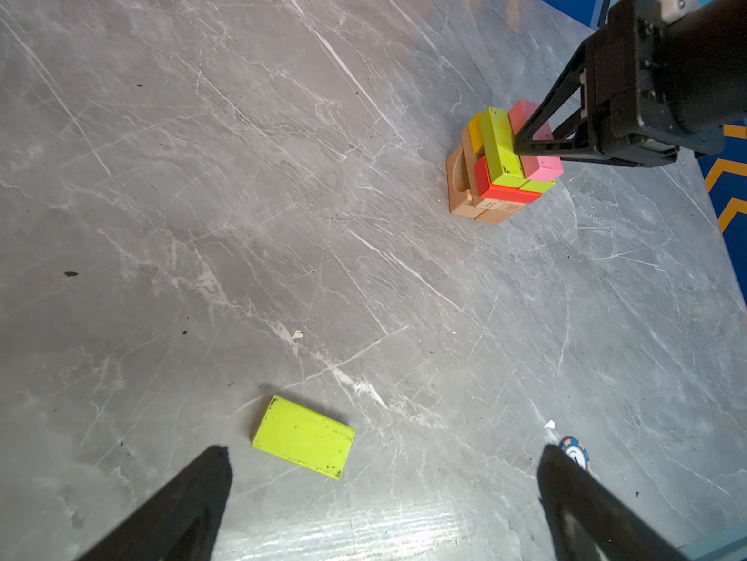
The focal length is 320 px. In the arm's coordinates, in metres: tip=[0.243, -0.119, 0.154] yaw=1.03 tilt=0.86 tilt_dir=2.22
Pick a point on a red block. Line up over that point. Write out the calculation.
Red block: pixel (489, 192)
Going straight down, the gripper lands at: (301, 428)
Gap right in the image ≈ 0.135 m
Gap up in the image ≈ 0.169 m
Image right, in the arm's axes = (cos(yaw), sin(yaw)) = (cos(1.03), sin(1.03)) = (0.515, 0.857)
Image up, in the arm's axes = (-sin(yaw), cos(yaw)) = (-0.857, 0.515)
Move = gap right * image right + gap up * image up = 0.135 * (0.515, 0.857) + 0.169 * (-0.857, 0.515) = (-0.075, 0.203) m
Goal = tip + move = (0.243, -0.119) + (-0.075, 0.203) = (0.168, 0.084) m
Distance to move = sqrt((-0.075)^2 + 0.203^2) = 0.216 m
Lined up before the move (within 0.02 m)? 0.216 >= 0.02, so no
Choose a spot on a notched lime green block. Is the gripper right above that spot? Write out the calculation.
Notched lime green block: pixel (534, 185)
Going straight down, the gripper lands at: (301, 428)
Gap right in the image ≈ 0.173 m
Gap up in the image ≈ 0.176 m
Image right, in the arm's axes = (cos(yaw), sin(yaw)) = (cos(1.03), sin(1.03)) = (0.515, 0.857)
Image up, in the arm's axes = (-sin(yaw), cos(yaw)) = (-0.857, 0.515)
Move = gap right * image right + gap up * image up = 0.173 * (0.515, 0.857) + 0.176 * (-0.857, 0.515) = (-0.062, 0.239) m
Goal = tip + move = (0.243, -0.119) + (-0.062, 0.239) = (0.181, 0.120) m
Distance to move = sqrt((-0.062)^2 + 0.239^2) = 0.247 m
Lined up (within 0.02 m)? 0.247 >= 0.02, so no
